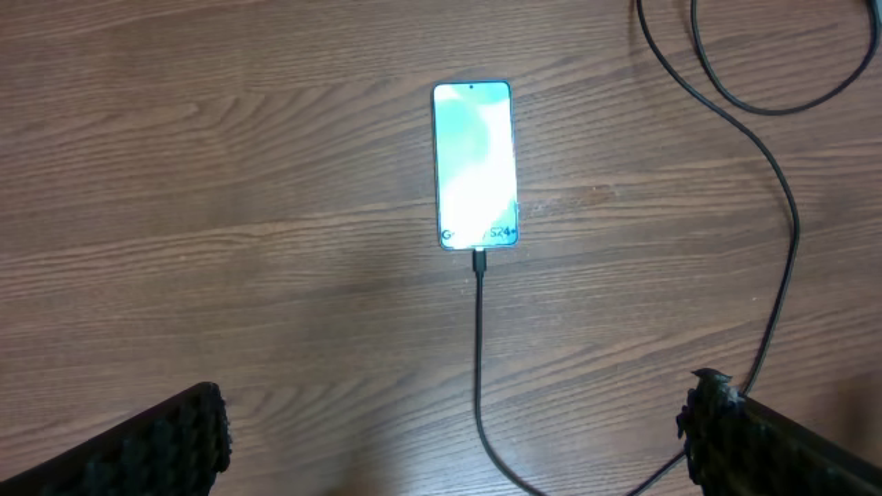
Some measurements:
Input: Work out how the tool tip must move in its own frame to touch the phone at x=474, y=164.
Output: It's 31 mm right, 43 mm down and 346 mm forward.
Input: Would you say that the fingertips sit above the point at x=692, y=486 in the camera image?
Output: Yes.
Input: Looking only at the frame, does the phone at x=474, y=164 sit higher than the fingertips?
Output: Yes.
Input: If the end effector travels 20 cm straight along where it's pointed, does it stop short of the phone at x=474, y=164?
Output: yes
